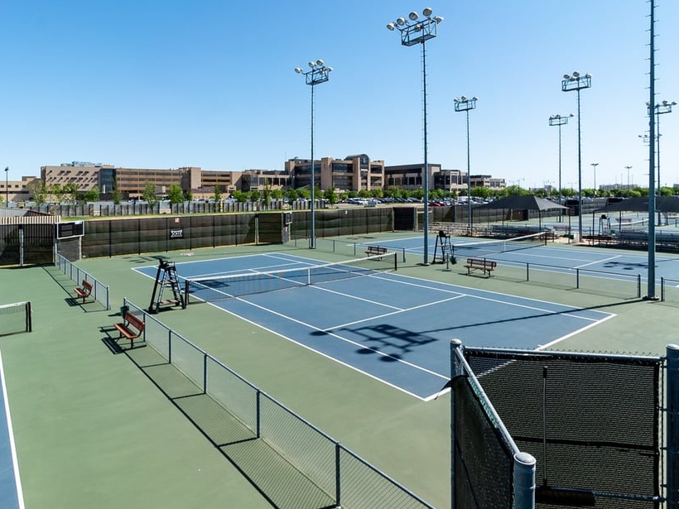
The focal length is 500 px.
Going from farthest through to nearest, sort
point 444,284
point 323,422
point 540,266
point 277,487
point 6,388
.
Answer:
point 540,266, point 444,284, point 6,388, point 323,422, point 277,487

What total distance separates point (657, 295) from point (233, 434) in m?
20.6

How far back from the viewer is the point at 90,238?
37325 millimetres

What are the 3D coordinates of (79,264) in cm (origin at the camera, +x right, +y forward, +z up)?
(-1746, 3477, -70)

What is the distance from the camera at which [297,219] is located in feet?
161

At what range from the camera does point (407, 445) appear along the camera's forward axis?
31.1 feet

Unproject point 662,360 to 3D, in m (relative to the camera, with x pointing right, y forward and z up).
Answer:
(2.70, 4.06, -0.88)

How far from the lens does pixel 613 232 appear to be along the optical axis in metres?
48.1

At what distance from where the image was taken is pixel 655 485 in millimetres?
4014

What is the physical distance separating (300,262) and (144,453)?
83.0 ft

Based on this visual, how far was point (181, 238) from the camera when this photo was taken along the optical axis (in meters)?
41.4

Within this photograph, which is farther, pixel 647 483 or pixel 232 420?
pixel 232 420

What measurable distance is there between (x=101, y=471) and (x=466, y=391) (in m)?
7.73

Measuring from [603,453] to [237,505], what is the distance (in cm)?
574

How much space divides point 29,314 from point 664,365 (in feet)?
62.5

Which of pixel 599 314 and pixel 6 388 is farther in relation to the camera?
pixel 599 314

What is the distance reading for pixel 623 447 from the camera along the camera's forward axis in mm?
4152

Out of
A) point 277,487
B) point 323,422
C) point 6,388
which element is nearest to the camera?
point 277,487

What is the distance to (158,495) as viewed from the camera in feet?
26.7

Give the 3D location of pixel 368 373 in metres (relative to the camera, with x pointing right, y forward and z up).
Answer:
(0.80, 13.32, -3.18)

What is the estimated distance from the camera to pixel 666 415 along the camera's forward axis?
4027mm

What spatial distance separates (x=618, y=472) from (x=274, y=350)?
12078 millimetres

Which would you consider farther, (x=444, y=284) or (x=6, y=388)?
(x=444, y=284)
